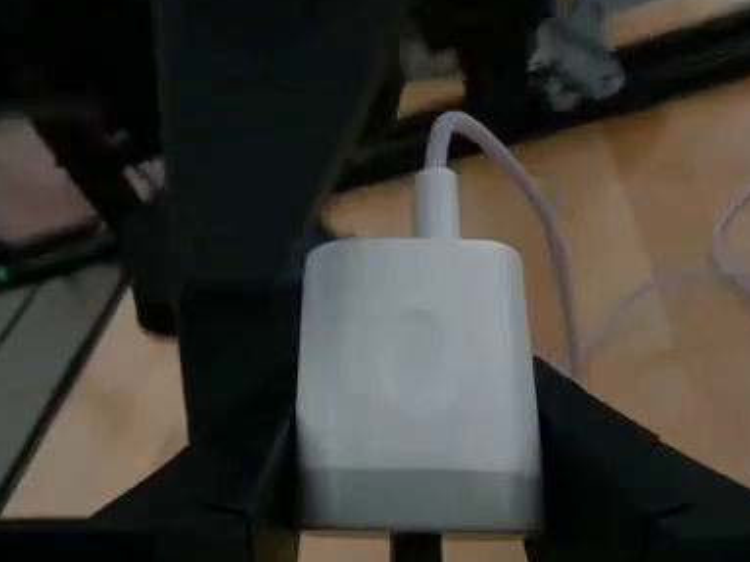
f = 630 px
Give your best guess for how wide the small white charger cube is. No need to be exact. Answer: roughly 30 millimeters
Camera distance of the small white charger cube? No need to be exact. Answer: roughly 79 millimeters
